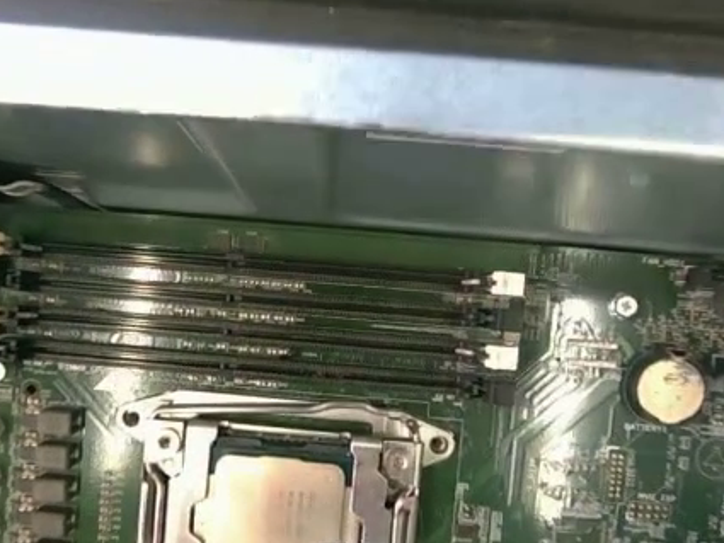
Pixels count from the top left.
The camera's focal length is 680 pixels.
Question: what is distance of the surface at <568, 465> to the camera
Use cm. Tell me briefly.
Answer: The camera sees the surface at <568, 465> at a depth of 21.0 cm.

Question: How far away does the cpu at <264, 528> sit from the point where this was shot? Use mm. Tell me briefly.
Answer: The camera is separated from the cpu at <264, 528> by 196 mm.

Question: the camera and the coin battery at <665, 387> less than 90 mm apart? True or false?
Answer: false

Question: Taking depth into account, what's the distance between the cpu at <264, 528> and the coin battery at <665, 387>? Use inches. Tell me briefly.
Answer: The Euclidean distance from the cpu at <264, 528> to the coin battery at <665, 387> measures 5.0 in.

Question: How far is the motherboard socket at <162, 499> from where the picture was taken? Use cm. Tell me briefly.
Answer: The motherboard socket at <162, 499> lies at roughly 19.7 cm from the camera.

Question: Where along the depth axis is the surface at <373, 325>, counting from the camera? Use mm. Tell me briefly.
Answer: Relative to the camera, the surface at <373, 325> sits at a depth of 207 mm.

